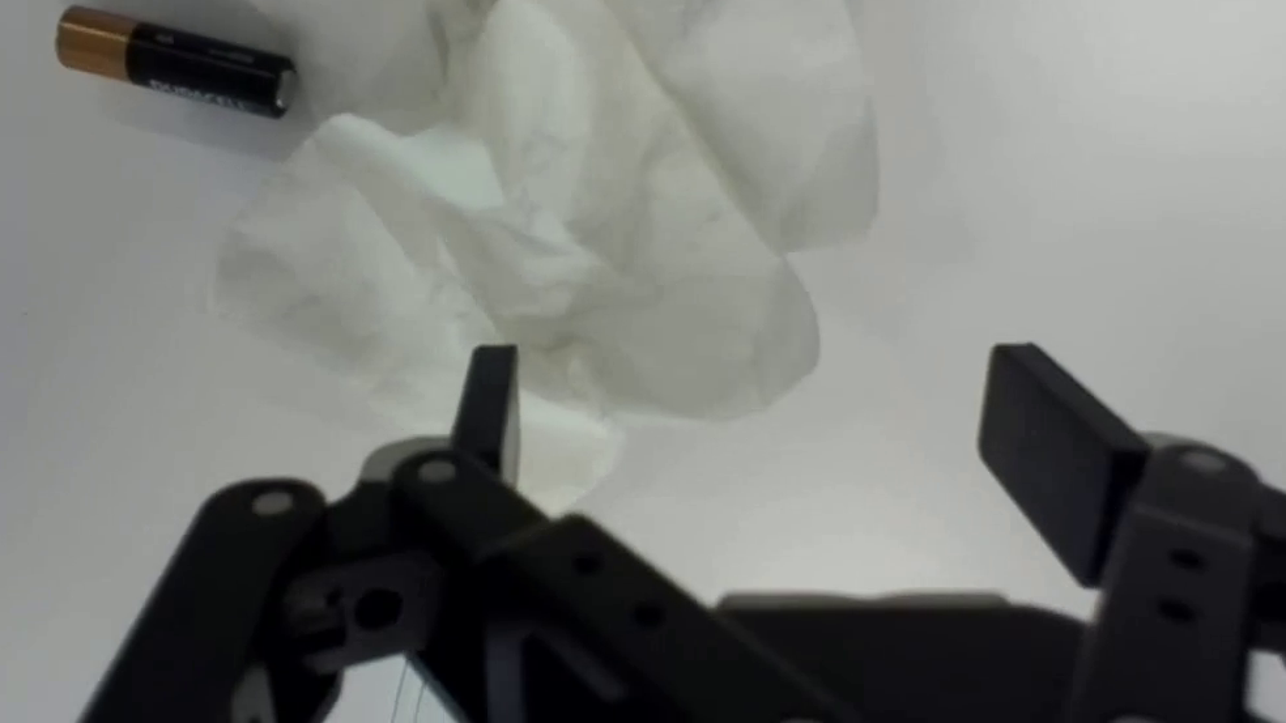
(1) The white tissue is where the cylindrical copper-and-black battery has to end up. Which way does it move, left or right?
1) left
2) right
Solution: 2)
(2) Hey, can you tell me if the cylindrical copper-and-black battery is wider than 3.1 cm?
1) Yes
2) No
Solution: 2)
